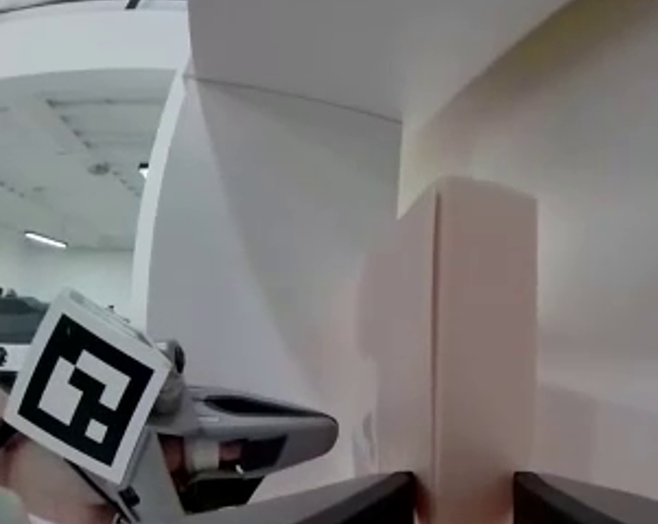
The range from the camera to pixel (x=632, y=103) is 14.2 centimeters.
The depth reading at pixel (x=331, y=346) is 30.6 centimeters.
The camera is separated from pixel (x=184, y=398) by 20.3 centimeters.
